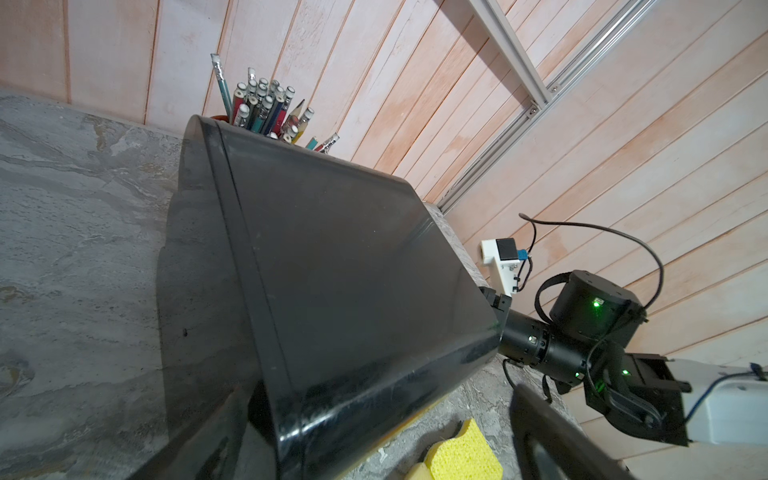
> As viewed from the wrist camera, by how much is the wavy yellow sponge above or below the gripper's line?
Estimate: 0.259 m down.
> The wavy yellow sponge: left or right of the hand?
Right, that's it.
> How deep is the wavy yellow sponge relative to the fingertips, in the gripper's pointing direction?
0.111 m ahead.
